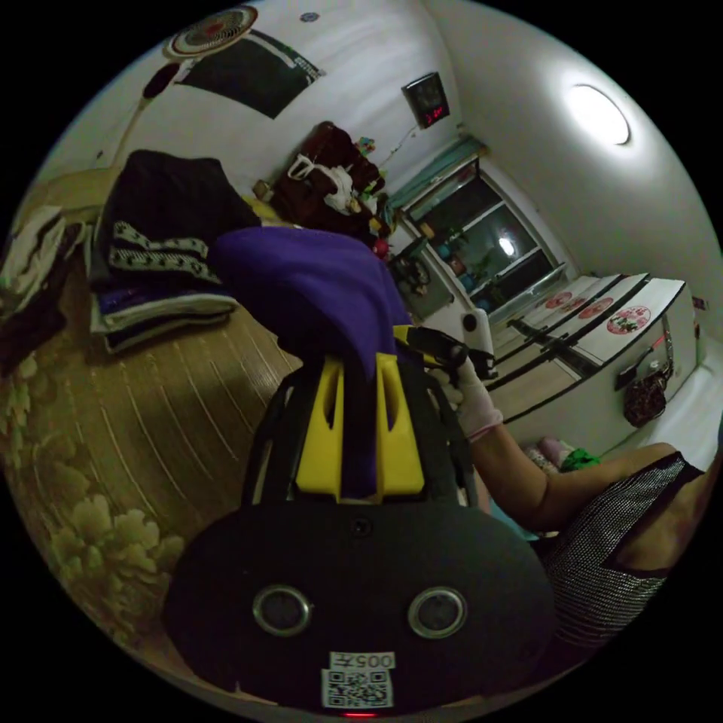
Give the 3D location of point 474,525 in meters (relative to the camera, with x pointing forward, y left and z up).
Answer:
(0.045, -0.031, -0.045)

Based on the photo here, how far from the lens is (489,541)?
0.041 meters

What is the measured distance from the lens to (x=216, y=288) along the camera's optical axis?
0.997ft

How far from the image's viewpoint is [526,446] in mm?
1260

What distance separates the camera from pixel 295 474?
0.065 m

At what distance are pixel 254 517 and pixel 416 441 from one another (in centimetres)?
6.1

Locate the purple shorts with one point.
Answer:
(316, 282)

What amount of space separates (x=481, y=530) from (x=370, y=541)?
0.103ft

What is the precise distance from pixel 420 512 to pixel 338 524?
23 millimetres

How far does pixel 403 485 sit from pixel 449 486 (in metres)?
0.016

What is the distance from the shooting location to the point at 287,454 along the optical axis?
69mm

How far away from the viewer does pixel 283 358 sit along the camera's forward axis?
0.473 m

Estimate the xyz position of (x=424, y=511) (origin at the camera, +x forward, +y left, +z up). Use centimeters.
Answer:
(5.0, -1.6, -4.0)

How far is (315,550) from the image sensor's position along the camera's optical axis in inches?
1.62

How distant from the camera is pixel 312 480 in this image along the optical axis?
0.064 meters
